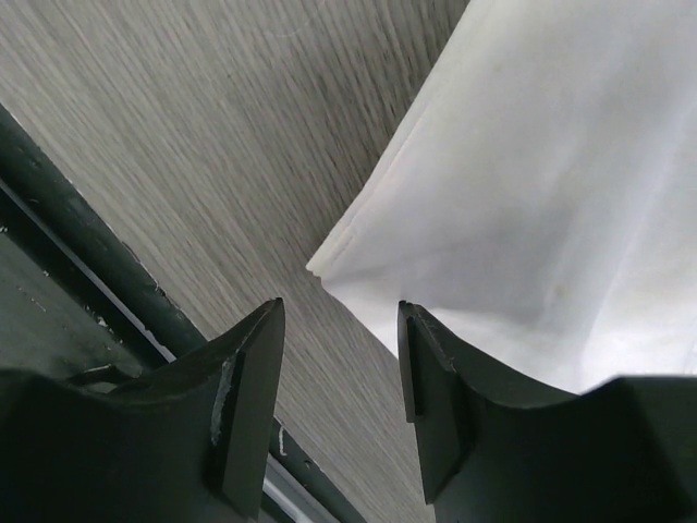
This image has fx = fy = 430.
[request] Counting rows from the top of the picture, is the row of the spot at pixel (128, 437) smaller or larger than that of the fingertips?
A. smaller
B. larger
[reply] B.
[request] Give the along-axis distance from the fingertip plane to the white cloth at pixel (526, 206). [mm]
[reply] 15 mm
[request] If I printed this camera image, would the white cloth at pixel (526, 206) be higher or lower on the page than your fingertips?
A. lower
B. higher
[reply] B.
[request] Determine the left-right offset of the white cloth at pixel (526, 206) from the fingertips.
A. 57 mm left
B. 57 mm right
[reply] B.
